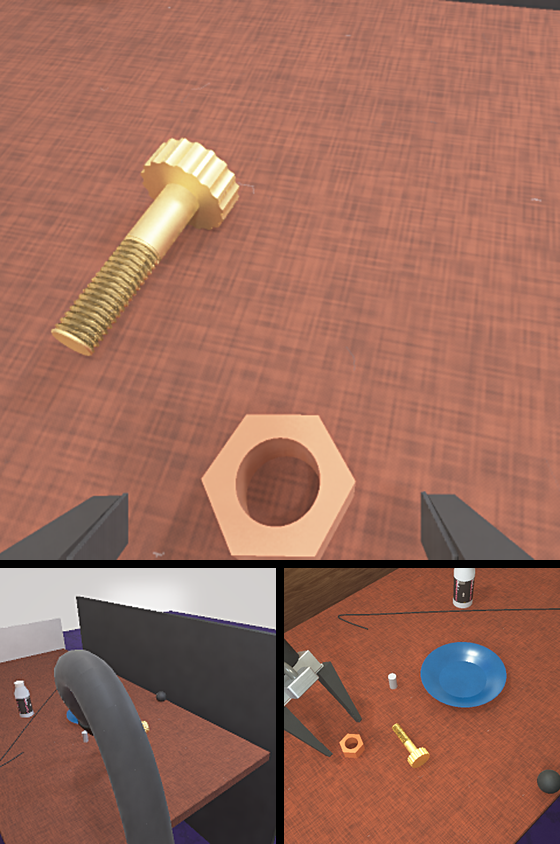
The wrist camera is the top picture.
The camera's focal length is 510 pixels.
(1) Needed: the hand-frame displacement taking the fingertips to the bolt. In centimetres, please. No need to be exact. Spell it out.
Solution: Left by six centimetres, up by seven centimetres and forward by six centimetres.
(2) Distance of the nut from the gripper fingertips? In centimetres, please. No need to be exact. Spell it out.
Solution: Three centimetres.
